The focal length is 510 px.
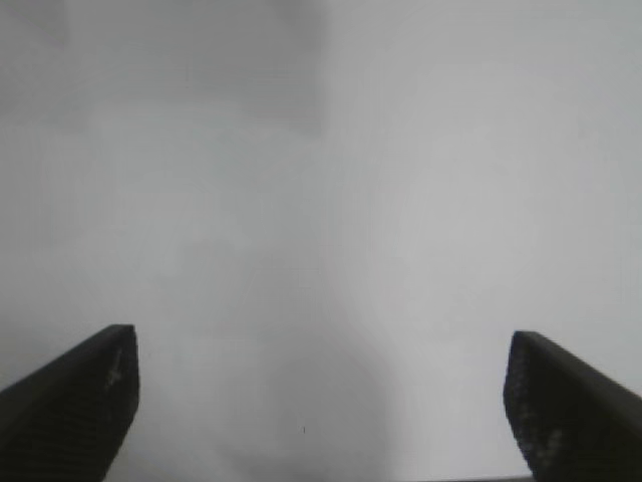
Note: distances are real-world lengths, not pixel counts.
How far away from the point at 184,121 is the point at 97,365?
0.149 meters

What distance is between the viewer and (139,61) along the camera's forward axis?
0.217 metres

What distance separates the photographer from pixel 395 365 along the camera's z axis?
0.935 ft

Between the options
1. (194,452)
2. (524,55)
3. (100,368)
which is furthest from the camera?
(194,452)

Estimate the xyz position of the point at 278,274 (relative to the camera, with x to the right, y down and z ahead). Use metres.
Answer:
(-0.023, 0.023, 0.260)

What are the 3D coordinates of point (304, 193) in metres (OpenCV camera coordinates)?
(-0.009, -0.017, 0.244)

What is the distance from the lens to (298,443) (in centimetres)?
30.4

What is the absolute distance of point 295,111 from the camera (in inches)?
8.97

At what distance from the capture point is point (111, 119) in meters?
0.226

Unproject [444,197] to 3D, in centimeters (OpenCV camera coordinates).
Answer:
(5.8, -1.6, 24.8)

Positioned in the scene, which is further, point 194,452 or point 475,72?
point 194,452

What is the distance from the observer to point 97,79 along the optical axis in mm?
220

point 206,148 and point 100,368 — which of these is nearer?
point 100,368

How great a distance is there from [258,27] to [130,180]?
9.0 centimetres

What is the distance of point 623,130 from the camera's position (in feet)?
0.784

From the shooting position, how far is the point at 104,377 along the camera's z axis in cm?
10.3

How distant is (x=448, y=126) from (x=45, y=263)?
0.670 feet

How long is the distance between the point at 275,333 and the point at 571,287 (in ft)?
0.514

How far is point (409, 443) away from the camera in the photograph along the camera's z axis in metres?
0.307

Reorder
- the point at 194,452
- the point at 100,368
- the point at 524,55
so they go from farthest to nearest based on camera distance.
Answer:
1. the point at 194,452
2. the point at 524,55
3. the point at 100,368

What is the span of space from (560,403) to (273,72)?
0.561 feet

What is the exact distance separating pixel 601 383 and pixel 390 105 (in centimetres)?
16.0
